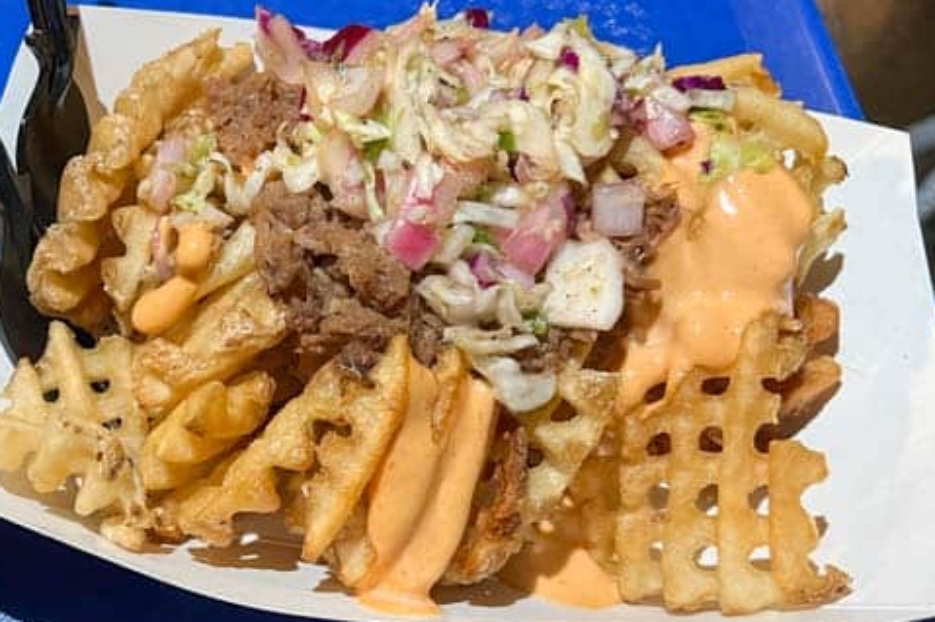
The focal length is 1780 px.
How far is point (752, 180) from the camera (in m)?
0.339
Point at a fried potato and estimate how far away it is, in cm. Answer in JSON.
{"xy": [721, 490], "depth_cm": 32.6}
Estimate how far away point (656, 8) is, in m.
0.448
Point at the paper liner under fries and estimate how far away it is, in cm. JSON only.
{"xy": [853, 429], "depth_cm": 35.6}
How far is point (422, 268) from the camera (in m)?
0.327
